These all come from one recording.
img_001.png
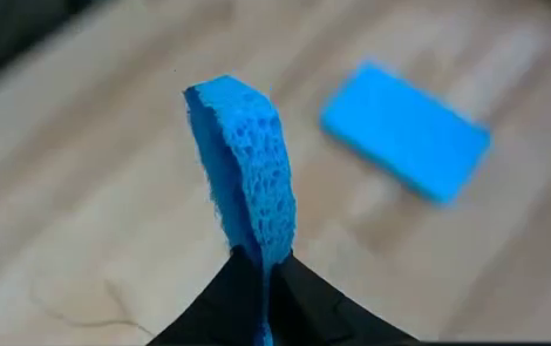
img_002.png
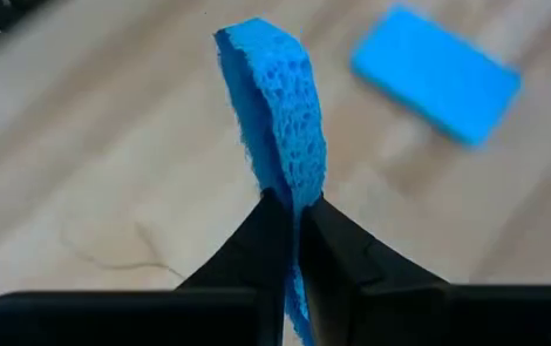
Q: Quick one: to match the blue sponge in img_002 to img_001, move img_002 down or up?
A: down
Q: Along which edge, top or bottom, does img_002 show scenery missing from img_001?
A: bottom
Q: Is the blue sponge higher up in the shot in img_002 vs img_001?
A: yes
